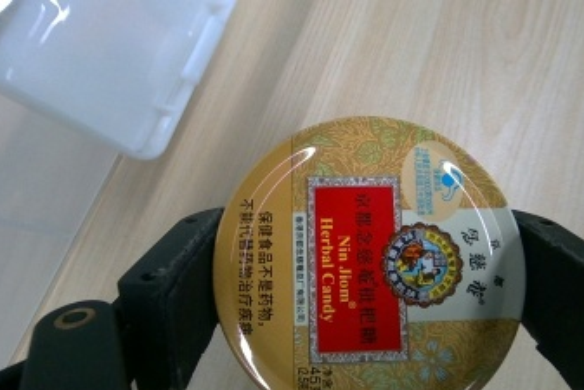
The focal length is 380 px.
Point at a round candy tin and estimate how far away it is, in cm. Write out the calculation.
Position in the image: (371, 273)
Opposite edges: (215, 266), (524, 266)
Size in the image = 524 - 215 = 309 px
True size ~ 6.7 cm
Distance = focal length * true size / size in the image = 380 * 6.7 / 309 = 8.2 cm
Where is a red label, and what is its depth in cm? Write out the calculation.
Position in the image: (356, 304)
Opposite edges: (351, 188), (359, 351)
Size in the image = sqrt((359 - 351)**2 + (351 - 188)**2) = 163 px
True size ~ 3.4 cm
Distance = focal length * true size / size in the image = 380 * 3.4 / 163 = 7.9 cm
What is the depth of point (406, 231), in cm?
8.1
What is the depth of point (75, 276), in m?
0.138
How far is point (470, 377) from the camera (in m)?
0.077
